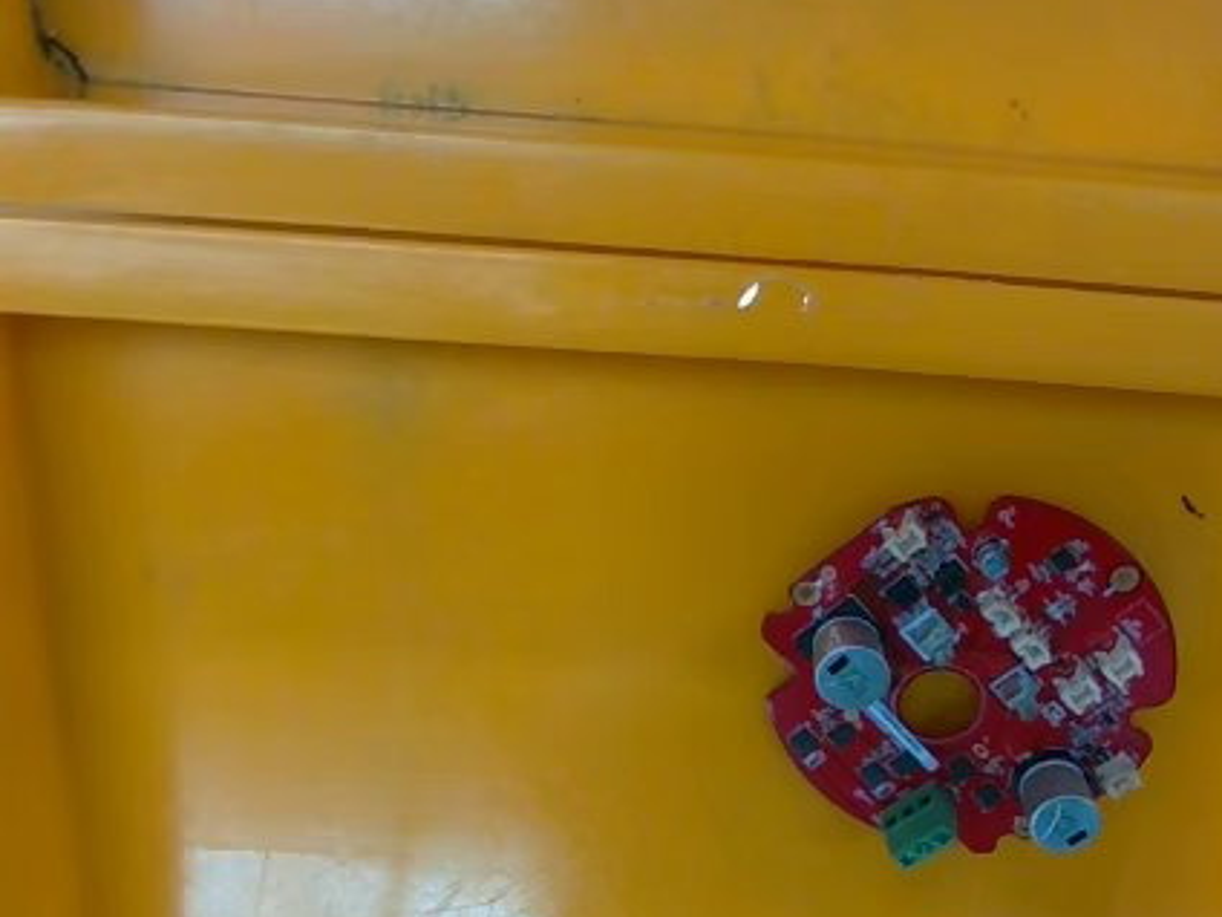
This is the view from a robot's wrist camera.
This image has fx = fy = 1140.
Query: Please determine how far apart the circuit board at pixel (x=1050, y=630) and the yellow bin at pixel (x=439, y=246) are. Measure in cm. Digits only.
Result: 15.7
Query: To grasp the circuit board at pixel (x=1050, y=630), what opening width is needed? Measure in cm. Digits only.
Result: 9.1
